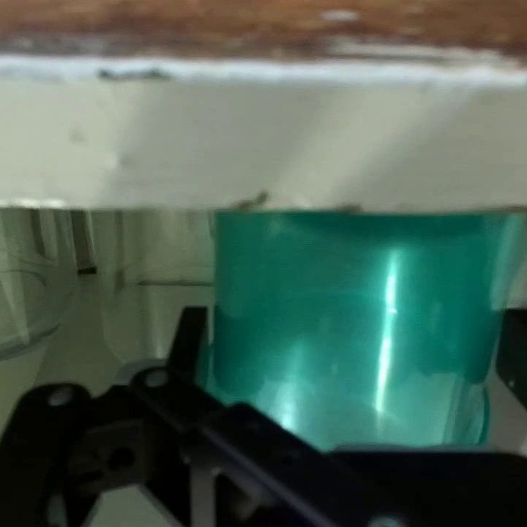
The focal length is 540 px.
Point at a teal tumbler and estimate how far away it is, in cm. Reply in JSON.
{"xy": [360, 297], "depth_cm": 13.1}
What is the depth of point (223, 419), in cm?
9.3
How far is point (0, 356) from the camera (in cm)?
22.1
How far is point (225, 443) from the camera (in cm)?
8.8
